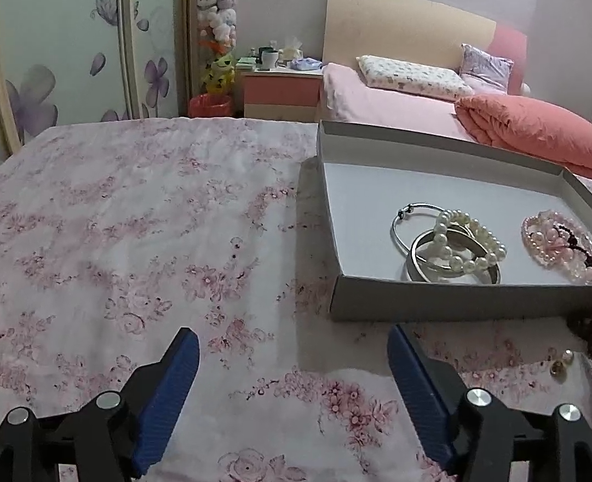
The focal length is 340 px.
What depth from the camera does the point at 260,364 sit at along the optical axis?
6.15 inches

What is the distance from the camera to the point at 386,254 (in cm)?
22.3

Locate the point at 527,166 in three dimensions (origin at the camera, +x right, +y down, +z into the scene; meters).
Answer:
(0.278, -0.090, 0.329)

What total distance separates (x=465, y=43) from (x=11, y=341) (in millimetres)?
2515

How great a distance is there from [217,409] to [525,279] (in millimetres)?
228

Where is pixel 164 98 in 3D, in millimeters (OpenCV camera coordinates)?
(-739, -805, 1685)

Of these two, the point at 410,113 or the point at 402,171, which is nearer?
the point at 402,171

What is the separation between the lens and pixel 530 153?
103.9 cm

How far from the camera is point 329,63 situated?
76.37 inches

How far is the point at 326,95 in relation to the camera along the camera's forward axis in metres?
1.641

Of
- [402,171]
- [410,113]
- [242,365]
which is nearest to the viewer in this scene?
[242,365]

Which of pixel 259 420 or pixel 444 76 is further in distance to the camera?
pixel 444 76

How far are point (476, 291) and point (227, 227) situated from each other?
0.165 meters

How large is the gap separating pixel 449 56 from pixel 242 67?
53.43 inches

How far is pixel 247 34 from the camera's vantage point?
187.3 centimetres

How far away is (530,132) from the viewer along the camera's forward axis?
992 mm

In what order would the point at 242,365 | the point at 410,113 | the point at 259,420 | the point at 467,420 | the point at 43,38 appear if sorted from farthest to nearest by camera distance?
1. the point at 410,113
2. the point at 43,38
3. the point at 242,365
4. the point at 259,420
5. the point at 467,420

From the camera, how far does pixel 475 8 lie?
166.1cm

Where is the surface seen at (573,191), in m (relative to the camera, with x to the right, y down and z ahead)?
(0.342, -0.062, 0.308)

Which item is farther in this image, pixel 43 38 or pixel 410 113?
pixel 410 113

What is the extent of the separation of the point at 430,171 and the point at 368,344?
220 mm

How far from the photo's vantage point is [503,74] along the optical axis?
5.874ft

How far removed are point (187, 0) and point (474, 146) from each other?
6.812 feet
